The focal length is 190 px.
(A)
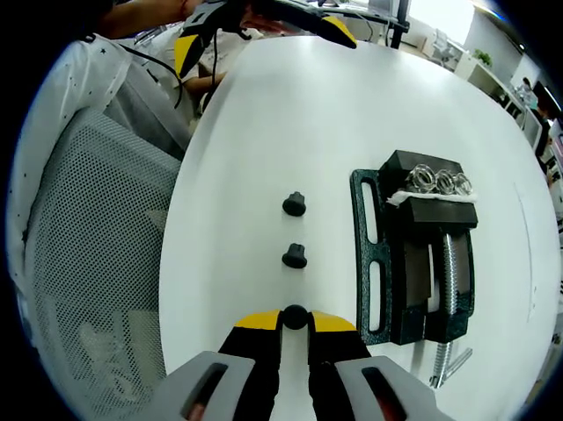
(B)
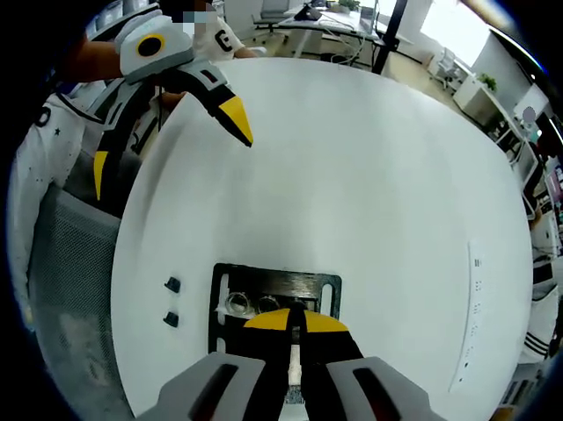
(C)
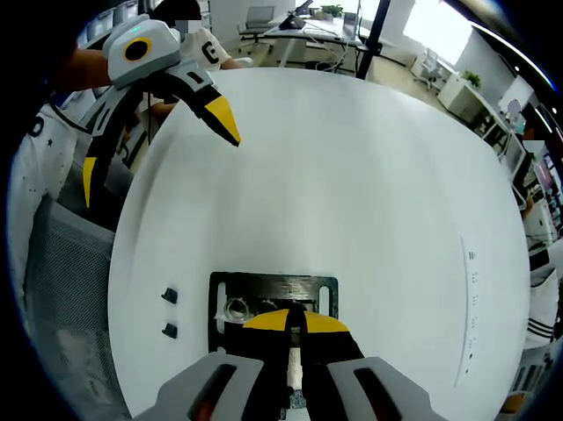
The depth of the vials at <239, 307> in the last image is 13.7 centimetres.
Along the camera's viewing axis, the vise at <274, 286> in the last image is 14.8 centimetres out.
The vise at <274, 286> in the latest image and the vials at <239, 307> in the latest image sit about 3.5 centimetres from each other.
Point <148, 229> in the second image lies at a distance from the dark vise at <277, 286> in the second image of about 19.4 centimetres.
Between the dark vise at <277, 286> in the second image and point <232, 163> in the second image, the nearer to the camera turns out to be the dark vise at <277, 286> in the second image.
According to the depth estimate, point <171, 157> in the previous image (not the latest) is 23.7 centimetres from the camera.
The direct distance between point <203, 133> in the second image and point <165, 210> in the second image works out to 13.7 centimetres.
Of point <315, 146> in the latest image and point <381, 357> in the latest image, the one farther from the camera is point <315, 146> in the latest image.
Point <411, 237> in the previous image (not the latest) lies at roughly 21.3 centimetres from the camera.
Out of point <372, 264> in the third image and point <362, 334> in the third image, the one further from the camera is point <372, 264> in the third image.
